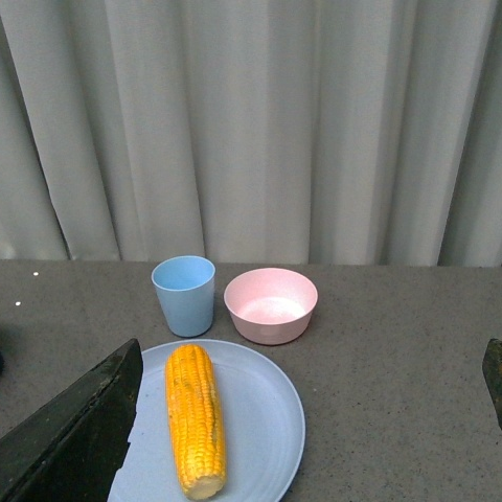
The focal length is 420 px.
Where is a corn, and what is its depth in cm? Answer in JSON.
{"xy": [192, 418], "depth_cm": 36.9}
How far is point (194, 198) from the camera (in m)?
0.63
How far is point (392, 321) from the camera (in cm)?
55.5
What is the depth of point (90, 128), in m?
0.59
